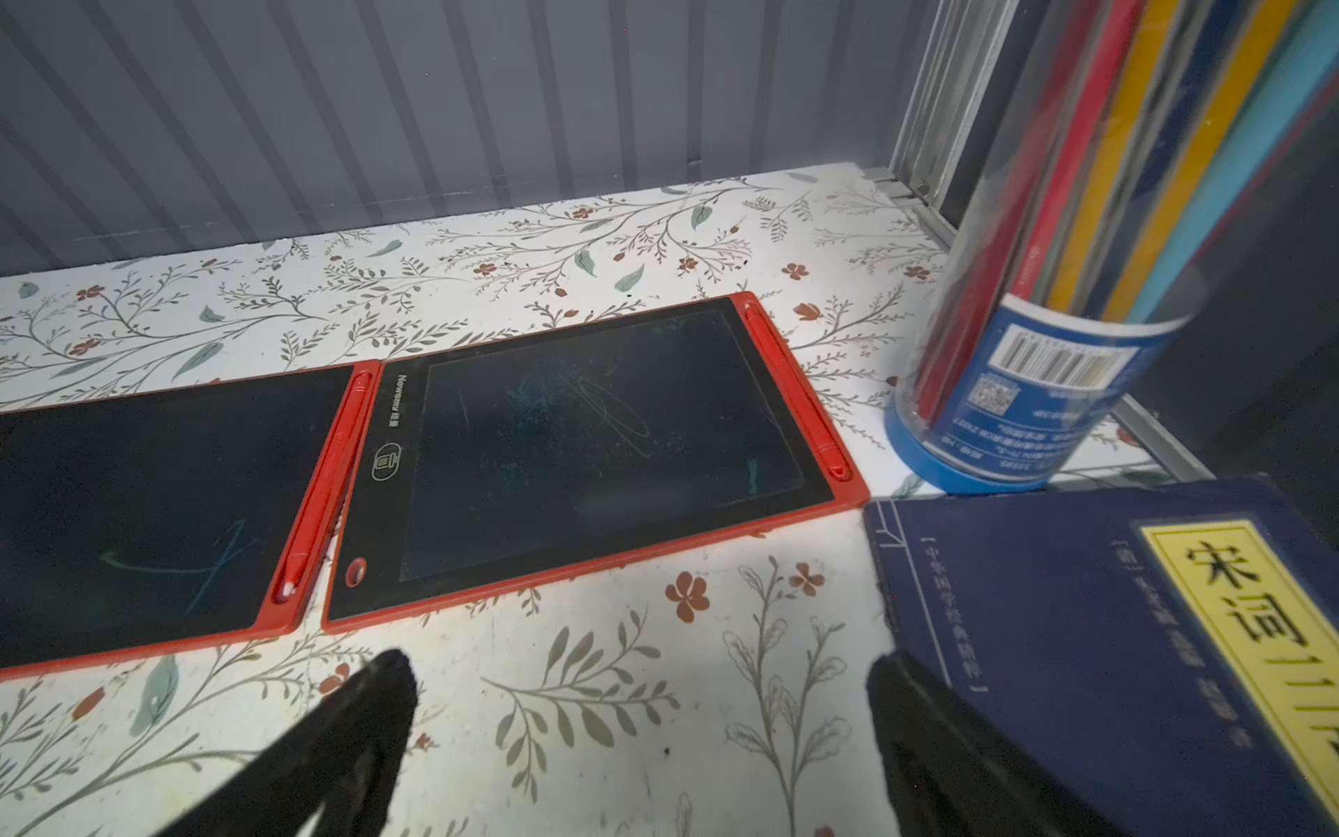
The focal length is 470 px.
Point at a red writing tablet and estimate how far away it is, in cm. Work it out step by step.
Position in the image: (569, 451)
Opposite edges: (349, 501), (813, 392)
Apparent size = √((813 - 349)² + (501 - 392)²) = 477 px
Actual size ≈ 21.6 cm
Distance = focal length · actual size / apparent size = 470 · 21.6 / 477 = 21.3 cm
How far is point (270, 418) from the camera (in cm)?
23.5
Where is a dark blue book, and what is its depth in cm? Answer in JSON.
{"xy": [1123, 623], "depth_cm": 14.7}
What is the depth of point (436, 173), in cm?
38.6
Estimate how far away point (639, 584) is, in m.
0.18
